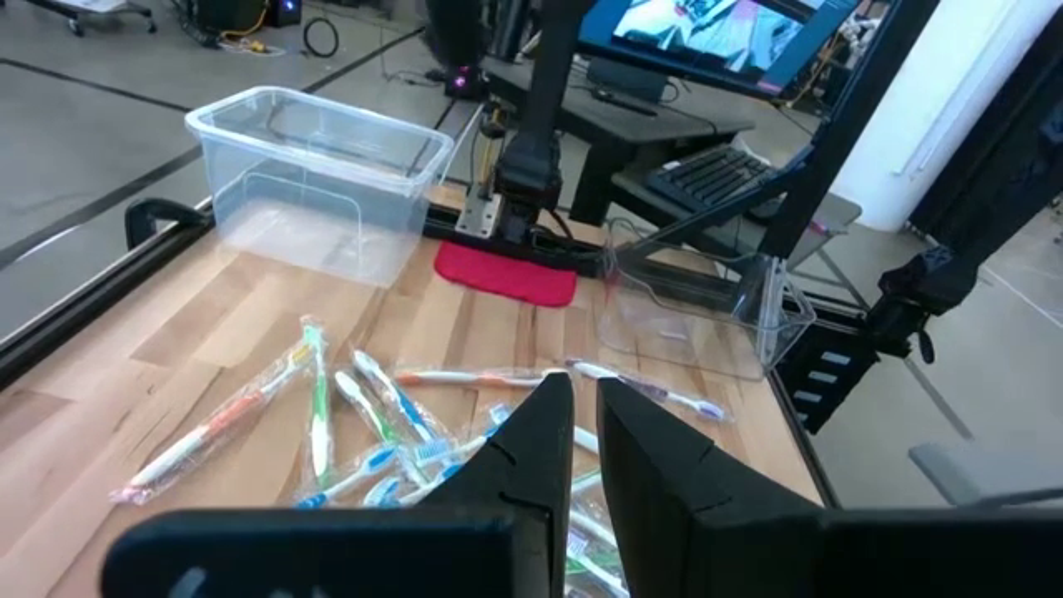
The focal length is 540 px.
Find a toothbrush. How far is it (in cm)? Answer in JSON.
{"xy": [256, 397], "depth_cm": 45.6}
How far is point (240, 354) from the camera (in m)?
0.499
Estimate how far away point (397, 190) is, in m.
0.563
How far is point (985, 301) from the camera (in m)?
3.416
